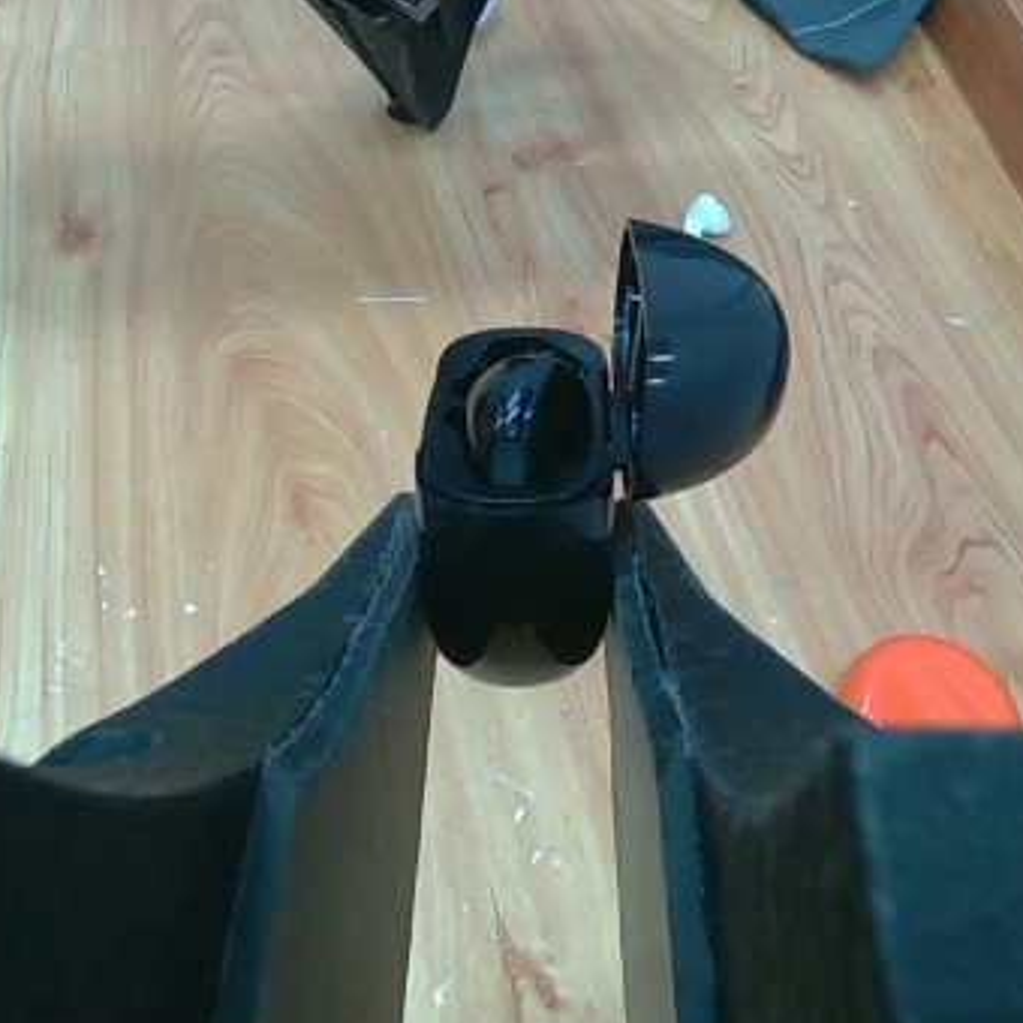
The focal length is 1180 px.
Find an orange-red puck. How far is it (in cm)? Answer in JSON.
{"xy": [916, 681], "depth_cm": 30.4}
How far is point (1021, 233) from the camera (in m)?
0.459
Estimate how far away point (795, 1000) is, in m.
0.046
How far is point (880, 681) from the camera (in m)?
0.304
